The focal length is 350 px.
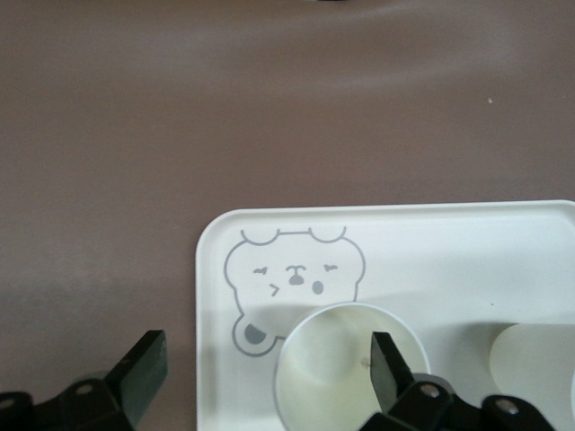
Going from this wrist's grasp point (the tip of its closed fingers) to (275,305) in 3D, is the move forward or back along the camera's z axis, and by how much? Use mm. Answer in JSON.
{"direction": "forward", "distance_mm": 86}

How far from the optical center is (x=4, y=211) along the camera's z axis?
0.25 metres

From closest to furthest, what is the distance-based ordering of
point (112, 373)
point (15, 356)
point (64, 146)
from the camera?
point (112, 373) < point (15, 356) < point (64, 146)

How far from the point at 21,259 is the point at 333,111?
0.847 feet

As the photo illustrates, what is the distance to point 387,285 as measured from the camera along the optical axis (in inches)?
10.15

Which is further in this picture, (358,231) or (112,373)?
(358,231)

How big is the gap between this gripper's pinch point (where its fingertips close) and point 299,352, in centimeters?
8.7

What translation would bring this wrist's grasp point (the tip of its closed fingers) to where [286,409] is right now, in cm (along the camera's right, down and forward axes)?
(0.8, 5.7, 5.4)

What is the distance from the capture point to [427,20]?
29.9cm

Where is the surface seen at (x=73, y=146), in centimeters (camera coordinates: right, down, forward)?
(-16.6, -5.6, 26.4)

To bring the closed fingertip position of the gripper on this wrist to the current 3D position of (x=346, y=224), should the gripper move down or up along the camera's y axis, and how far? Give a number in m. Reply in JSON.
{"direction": "up", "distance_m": 0.058}

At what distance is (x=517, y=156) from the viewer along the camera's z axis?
283 millimetres

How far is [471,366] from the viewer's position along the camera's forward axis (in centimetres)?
25.2

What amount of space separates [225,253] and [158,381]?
4.71 inches

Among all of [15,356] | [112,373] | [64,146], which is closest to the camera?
[112,373]

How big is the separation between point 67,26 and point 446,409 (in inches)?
14.06

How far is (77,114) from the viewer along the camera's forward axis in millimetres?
268

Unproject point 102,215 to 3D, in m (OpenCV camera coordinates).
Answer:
(-0.139, -0.003, 0.257)

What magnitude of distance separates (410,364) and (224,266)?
0.14 metres

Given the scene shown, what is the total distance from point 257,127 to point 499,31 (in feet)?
0.75

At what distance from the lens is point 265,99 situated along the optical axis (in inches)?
10.97

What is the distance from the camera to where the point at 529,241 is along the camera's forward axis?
0.27m

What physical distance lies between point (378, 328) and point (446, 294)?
0.06 metres

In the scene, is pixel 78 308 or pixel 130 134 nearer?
pixel 78 308

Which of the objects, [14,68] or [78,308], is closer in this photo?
[78,308]

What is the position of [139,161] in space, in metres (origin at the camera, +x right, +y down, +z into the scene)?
(-0.115, -0.045, 0.265)

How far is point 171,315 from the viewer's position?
24.8 cm
